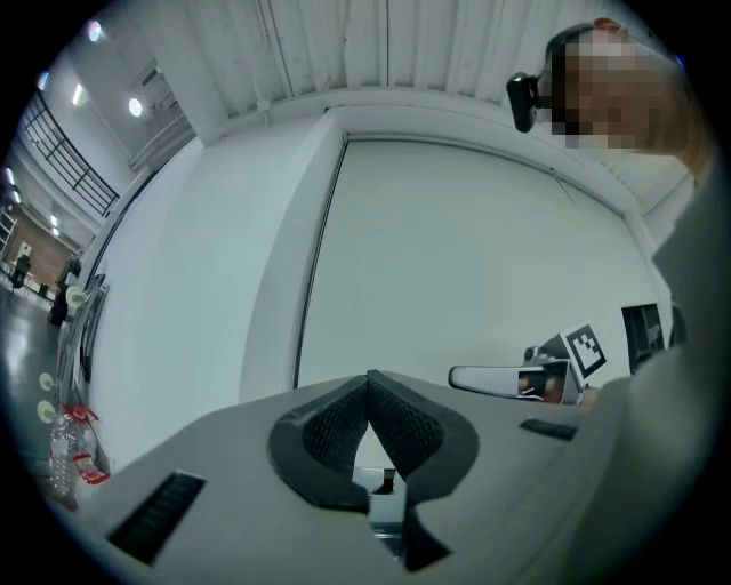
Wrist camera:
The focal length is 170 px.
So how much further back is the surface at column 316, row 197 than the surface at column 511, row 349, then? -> ~0.160 m
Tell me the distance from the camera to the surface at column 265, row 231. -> ~0.373 m
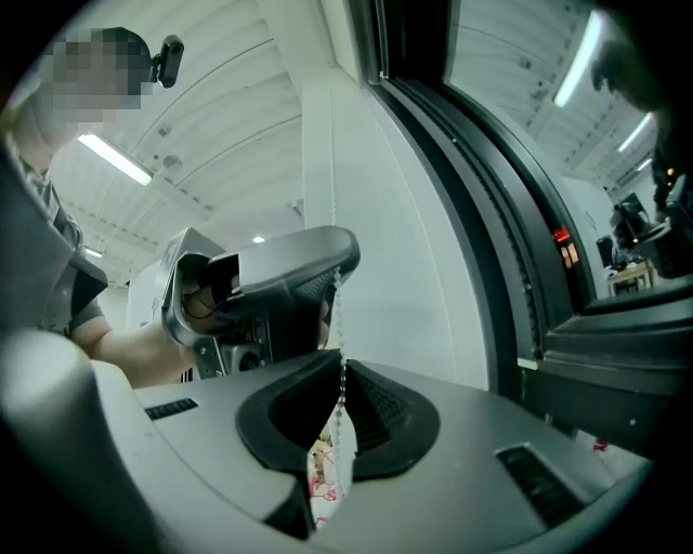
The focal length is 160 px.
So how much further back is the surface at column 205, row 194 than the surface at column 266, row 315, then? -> ~1.409 m
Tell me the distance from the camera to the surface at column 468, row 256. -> ~0.202 m
